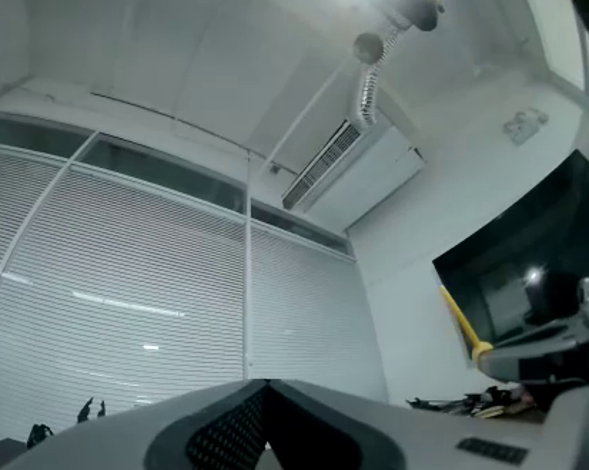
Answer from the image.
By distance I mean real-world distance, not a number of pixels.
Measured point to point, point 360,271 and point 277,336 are 1.32 m apart.
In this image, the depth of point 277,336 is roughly 1.18 m.
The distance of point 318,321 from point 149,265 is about 1.16 m.
